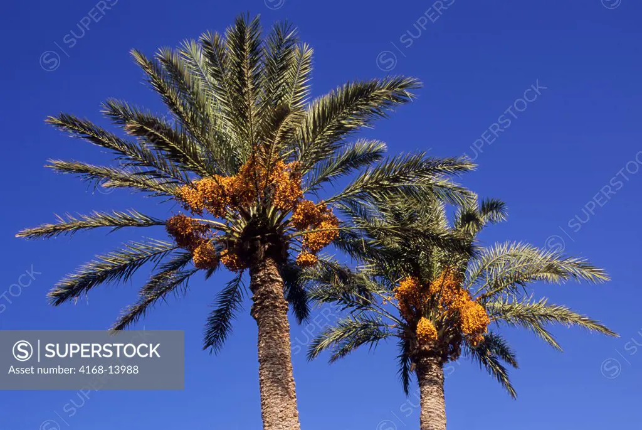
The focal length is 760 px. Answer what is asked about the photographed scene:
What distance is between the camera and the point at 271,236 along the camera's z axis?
13656 millimetres

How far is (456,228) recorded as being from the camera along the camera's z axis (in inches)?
782

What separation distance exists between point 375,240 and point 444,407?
579cm

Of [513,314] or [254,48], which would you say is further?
[513,314]

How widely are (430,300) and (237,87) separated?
8556 millimetres

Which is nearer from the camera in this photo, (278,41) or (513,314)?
(278,41)

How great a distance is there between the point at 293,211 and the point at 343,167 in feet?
5.96

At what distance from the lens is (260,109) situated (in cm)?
1359

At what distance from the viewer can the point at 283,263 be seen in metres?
13.9

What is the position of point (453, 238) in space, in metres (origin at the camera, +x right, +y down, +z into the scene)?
(2.40, 0.43, 13.67)

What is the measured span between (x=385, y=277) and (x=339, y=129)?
23.5 ft

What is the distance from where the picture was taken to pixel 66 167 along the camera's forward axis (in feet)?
45.1

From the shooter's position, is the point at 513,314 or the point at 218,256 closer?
the point at 218,256

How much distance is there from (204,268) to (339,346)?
826cm

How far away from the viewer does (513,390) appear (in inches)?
849

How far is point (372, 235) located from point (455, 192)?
182cm

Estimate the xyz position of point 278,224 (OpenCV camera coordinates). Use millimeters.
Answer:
(-768, 171, 13719)

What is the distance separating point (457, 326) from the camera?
1919 cm

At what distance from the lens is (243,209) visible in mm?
13438

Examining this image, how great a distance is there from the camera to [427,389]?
1864 cm

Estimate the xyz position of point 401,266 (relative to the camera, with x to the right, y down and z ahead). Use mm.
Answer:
(2024, 1292, 18984)
